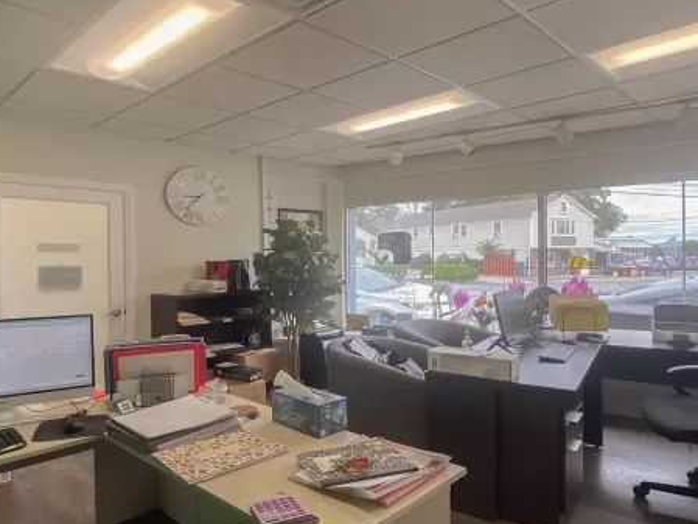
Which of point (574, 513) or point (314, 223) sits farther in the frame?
point (314, 223)

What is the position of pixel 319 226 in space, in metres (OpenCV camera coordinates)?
(-0.39, -0.44, 6.13)

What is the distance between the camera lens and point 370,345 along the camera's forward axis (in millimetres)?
3679

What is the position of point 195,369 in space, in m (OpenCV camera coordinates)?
(-0.71, 0.49, 2.17)

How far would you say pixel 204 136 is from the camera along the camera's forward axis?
4367mm

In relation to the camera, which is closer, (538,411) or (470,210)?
(538,411)

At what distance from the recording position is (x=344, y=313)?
627 centimetres

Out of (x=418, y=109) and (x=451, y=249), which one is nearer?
(x=418, y=109)

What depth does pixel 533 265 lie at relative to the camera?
5.04m

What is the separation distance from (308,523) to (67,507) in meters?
2.34

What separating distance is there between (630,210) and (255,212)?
3.64m

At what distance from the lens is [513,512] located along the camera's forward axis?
259cm

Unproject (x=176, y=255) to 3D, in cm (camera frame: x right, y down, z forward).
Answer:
(-167, -5, 462)

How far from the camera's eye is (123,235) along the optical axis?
4.23 m

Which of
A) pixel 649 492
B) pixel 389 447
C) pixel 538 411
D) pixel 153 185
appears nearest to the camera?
pixel 389 447

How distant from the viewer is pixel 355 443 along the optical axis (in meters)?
1.68

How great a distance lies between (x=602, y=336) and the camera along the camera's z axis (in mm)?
3722

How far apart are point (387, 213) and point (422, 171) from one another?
0.76 metres

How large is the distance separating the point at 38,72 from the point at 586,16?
2956mm

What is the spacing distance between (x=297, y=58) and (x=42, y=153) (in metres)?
2.38

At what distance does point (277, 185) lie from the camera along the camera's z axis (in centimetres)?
557

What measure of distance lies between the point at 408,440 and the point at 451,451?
0.38m

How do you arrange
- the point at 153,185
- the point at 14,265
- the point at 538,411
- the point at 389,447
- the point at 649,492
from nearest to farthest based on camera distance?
the point at 389,447, the point at 538,411, the point at 649,492, the point at 14,265, the point at 153,185
